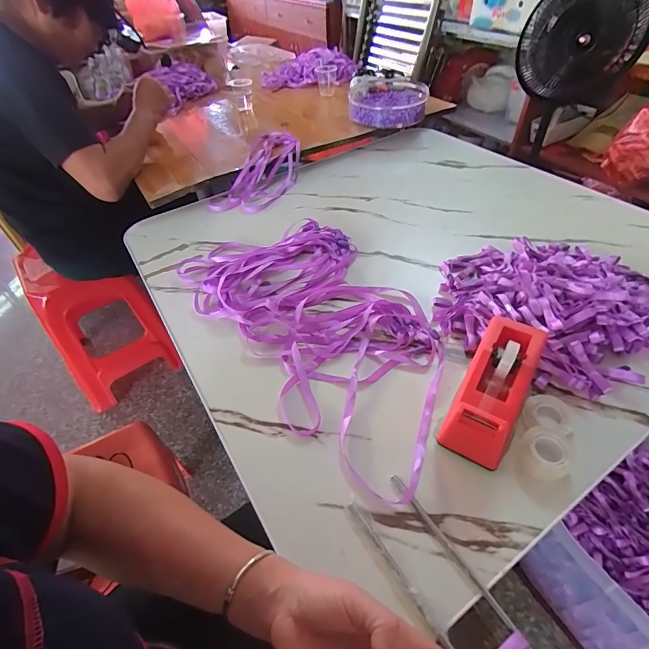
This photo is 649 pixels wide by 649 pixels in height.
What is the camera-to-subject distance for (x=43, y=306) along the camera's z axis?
3.658ft

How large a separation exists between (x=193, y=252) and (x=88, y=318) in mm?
1311

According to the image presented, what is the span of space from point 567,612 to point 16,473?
0.731 metres

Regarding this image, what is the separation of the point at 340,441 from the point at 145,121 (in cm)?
96.1

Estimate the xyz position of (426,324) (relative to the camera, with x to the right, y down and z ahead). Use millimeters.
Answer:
(135, 0, 495)

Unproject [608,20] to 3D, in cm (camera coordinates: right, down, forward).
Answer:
(77.2, -82.5, 101.3)

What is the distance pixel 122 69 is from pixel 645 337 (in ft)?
5.925

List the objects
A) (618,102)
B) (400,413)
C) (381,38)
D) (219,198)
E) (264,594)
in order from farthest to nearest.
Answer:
(381,38) > (618,102) > (219,198) > (400,413) > (264,594)

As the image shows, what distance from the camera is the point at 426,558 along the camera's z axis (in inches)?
12.75

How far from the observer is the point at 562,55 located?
110.0 cm

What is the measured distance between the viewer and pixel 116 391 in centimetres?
139.5

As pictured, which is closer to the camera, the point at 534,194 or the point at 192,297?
the point at 192,297

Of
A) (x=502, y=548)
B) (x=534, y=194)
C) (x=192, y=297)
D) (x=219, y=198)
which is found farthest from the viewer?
(x=219, y=198)

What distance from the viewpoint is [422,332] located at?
492 mm

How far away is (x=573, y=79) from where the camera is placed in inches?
43.02

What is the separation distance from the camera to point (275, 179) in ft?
2.823

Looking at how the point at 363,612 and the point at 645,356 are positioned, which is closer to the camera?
the point at 363,612

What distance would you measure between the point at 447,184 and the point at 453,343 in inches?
17.79

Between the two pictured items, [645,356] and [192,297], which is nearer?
[645,356]

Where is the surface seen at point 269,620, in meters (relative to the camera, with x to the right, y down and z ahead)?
(-0.042, 0.223, 0.282)

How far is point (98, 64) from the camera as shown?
1.348 metres

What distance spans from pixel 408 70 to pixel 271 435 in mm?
2361

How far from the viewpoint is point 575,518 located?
0.624m
